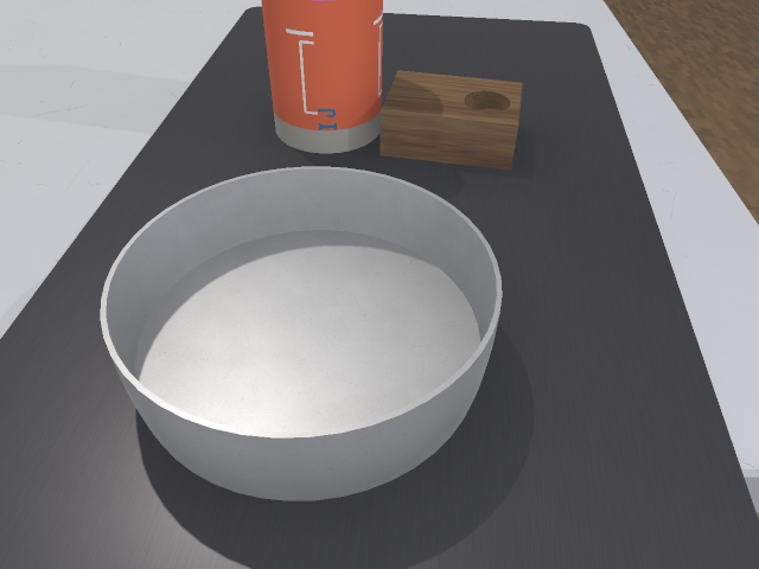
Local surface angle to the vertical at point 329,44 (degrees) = 0 degrees
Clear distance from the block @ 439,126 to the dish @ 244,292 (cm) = 8.1 cm
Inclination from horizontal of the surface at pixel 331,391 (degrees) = 0 degrees
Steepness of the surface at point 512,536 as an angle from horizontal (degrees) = 0 degrees
